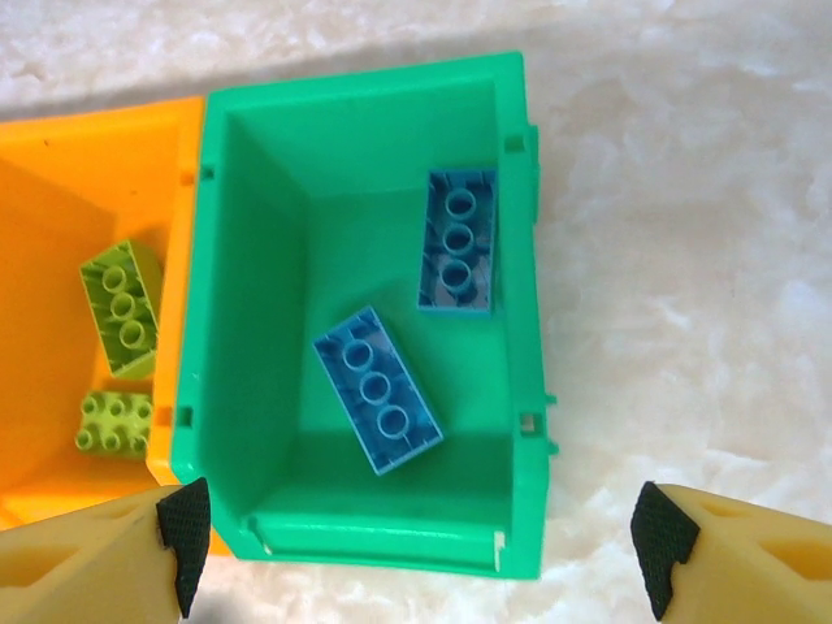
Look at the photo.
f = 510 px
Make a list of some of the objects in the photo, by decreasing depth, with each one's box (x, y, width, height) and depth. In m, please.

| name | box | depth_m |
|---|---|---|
| green plastic bin | [172, 53, 382, 525] | 0.260 |
| orange plastic bin | [0, 98, 204, 431] | 0.253 |
| lime green toy brick | [81, 240, 80, 140] | 0.253 |
| lime green toy brick | [75, 391, 77, 69] | 0.252 |
| blue toy brick | [419, 169, 78, 144] | 0.217 |
| blue toy brick | [313, 307, 130, 167] | 0.214 |

